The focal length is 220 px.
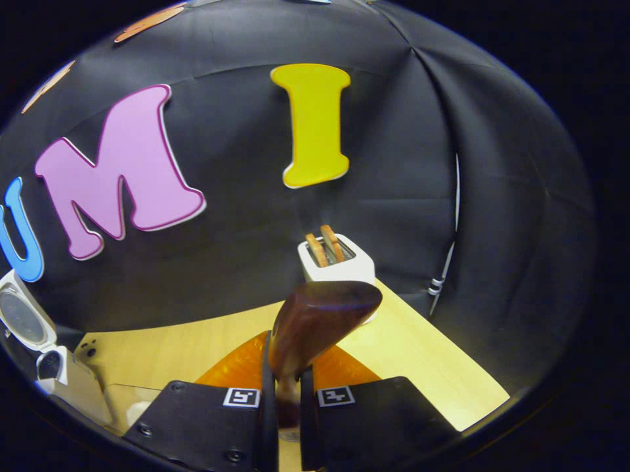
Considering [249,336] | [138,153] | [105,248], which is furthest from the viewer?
[249,336]

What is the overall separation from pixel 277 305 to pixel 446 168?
616 mm

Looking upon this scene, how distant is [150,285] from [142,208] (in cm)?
22.6

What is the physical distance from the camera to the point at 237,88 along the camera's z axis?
0.867ft

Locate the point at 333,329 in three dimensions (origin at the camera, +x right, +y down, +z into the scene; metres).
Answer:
(0.007, 0.035, 0.064)

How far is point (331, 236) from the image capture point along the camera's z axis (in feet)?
1.447

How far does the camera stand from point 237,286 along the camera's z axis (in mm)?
483

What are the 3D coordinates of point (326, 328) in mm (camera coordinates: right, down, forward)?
(5, 34, 64)

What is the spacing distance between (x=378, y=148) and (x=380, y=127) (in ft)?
0.193

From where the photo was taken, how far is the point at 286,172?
0.397 meters

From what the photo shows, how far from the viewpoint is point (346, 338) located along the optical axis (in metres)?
0.384

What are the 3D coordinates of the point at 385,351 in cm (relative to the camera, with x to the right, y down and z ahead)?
(14.4, 24.1, 32.9)

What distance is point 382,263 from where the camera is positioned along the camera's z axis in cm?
58.1

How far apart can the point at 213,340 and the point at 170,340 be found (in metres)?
0.146

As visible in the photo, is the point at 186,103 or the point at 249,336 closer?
the point at 186,103

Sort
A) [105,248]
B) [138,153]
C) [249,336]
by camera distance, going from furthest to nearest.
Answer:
[249,336]
[105,248]
[138,153]

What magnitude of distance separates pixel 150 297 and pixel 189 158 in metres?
0.394

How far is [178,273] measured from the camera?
0.393 metres

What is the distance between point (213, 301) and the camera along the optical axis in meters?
0.472

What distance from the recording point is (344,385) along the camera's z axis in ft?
0.225

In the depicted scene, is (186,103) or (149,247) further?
(149,247)

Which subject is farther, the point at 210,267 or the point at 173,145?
the point at 210,267

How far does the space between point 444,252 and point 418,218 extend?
0.155 metres
